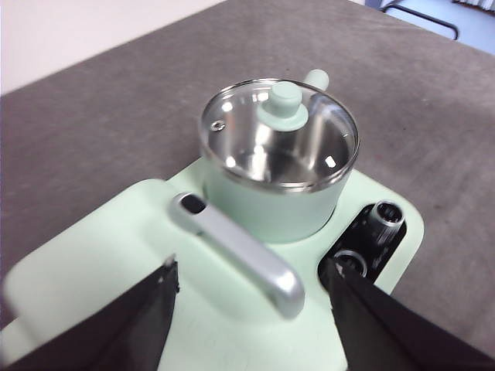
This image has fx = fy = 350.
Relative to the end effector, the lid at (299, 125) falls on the right.
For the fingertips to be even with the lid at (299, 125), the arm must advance 22 cm.
